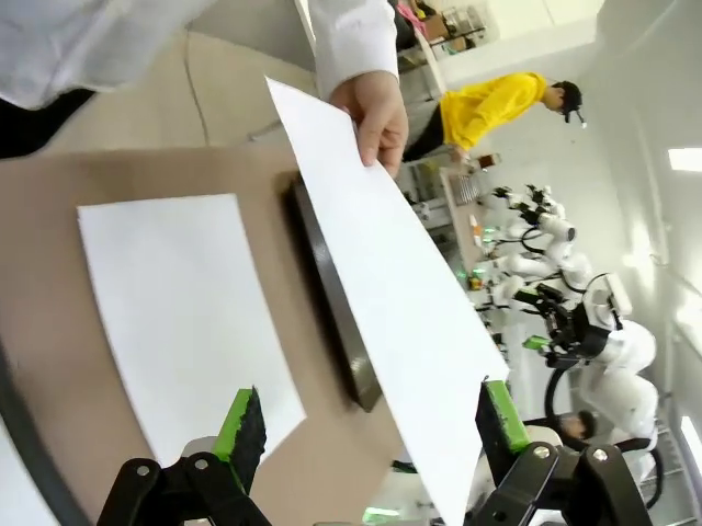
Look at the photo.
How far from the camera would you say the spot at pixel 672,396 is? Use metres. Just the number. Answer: 3.3
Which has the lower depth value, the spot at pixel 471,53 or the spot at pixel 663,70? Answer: spot at pixel 663,70
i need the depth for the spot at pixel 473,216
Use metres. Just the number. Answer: 2.6
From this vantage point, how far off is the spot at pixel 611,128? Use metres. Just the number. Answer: 3.7
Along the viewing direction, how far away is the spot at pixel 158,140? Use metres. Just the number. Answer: 1.4
